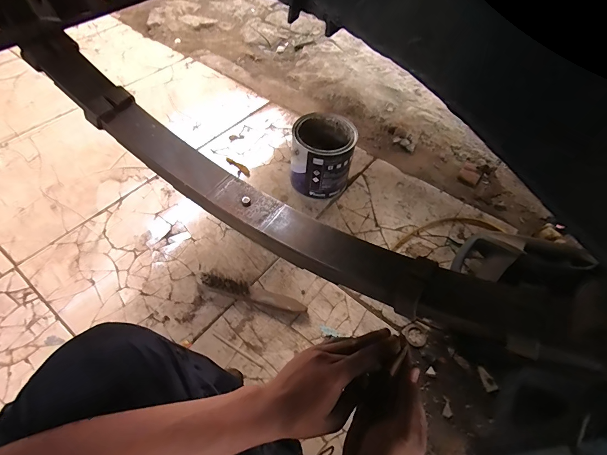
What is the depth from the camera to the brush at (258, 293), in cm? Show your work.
Opposite edges: (197, 278), (307, 309)
Actual size across the view ~ 23.6 cm
Apparent size = sqrt((307 - 197)**2 + (309 - 278)**2) = 114 px
Focal length ~ 330 px
Depth = focal length * actual size / apparent size = 330 * 23.6 / 114 = 68.3 cm
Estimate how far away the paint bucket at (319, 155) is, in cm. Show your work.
Opposite edges: (324, 112), (324, 199)
Actual size across the view ~ 21.8 cm
Apparent size = 199 - 112 = 87 px
Depth = focal length * actual size / apparent size = 330 * 21.8 / 87 = 82.7 cm
